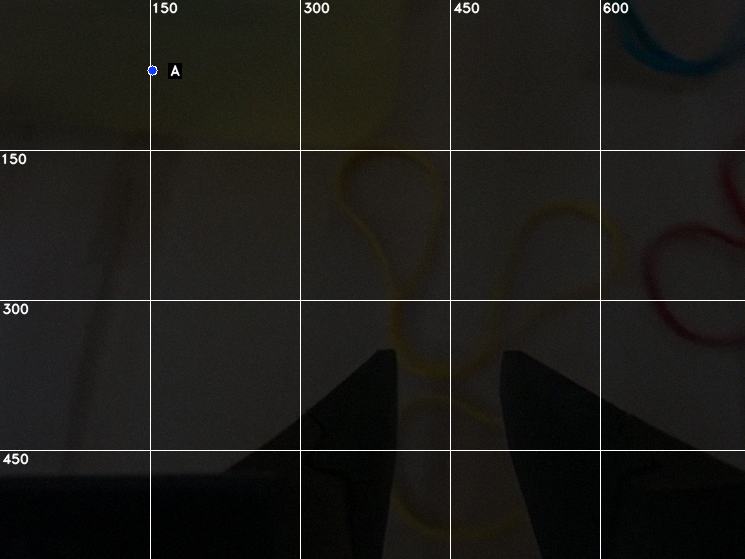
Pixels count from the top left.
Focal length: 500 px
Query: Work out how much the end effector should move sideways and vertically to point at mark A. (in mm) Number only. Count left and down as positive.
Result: 99, -66
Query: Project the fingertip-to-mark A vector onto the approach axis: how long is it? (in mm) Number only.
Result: 93
